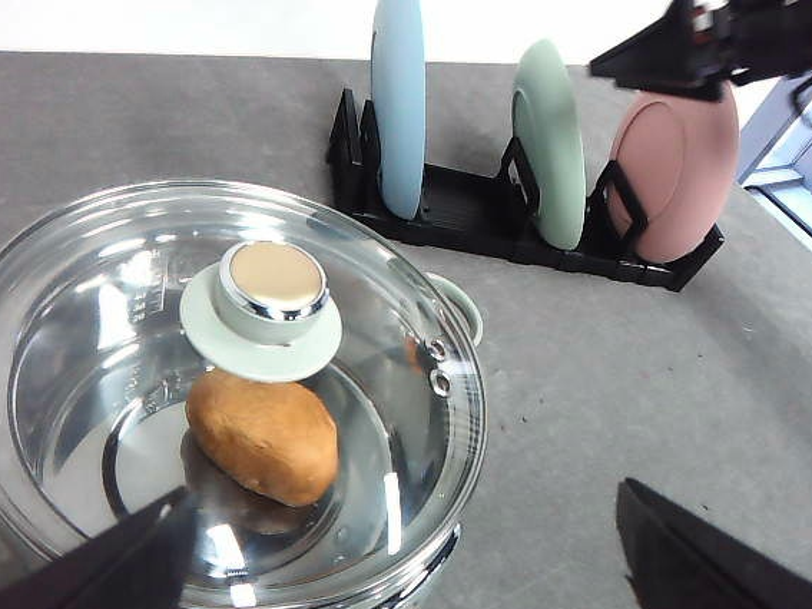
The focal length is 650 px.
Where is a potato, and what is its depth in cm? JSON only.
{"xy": [269, 436], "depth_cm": 33.6}
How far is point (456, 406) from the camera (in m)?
0.34
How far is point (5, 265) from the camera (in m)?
0.30
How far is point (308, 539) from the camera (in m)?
0.38
